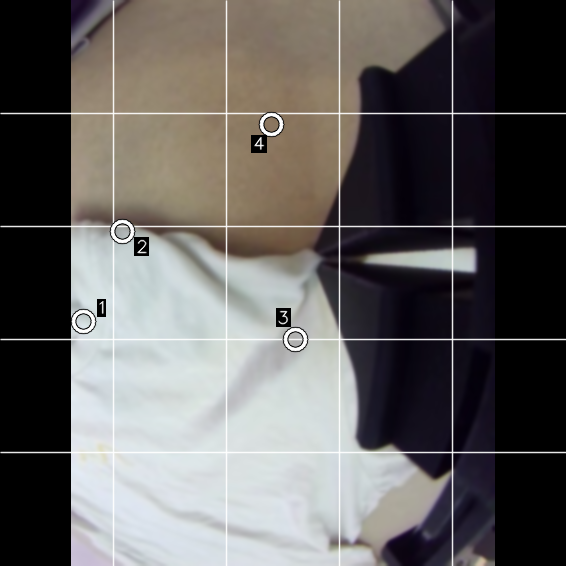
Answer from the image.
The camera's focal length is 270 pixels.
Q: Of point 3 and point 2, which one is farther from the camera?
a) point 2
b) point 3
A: b) point 3
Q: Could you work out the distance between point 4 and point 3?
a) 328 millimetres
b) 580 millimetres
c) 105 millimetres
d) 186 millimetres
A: c) 105 millimetres
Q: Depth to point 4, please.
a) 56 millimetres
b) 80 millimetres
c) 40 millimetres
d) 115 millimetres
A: d) 115 millimetres
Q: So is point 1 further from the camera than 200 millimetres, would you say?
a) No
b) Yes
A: a) No
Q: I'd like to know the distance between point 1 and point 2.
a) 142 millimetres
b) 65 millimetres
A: b) 65 millimetres
